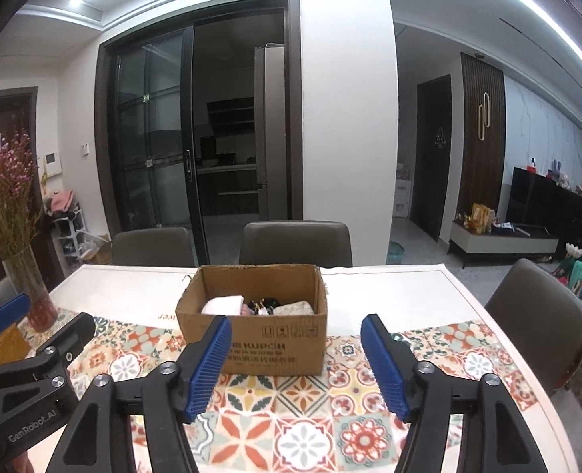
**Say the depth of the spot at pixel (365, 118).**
131.3 cm.

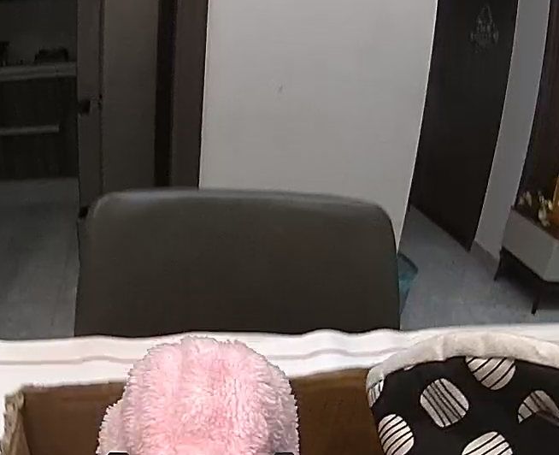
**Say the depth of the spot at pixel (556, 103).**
233.8 cm.

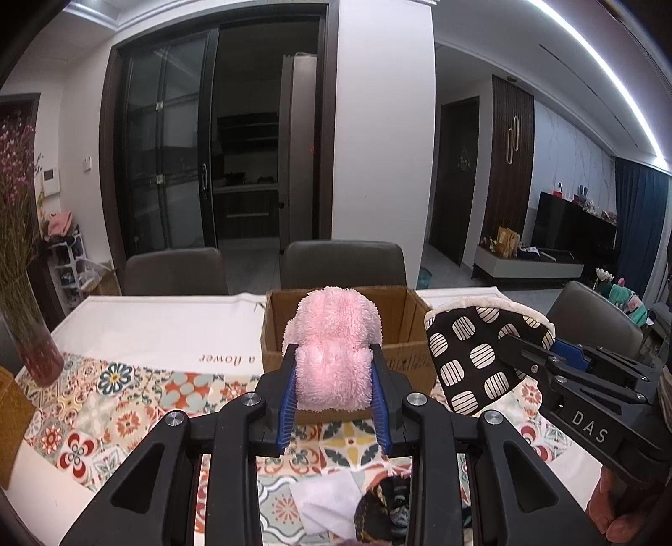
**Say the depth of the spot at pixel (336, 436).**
32.7 cm.

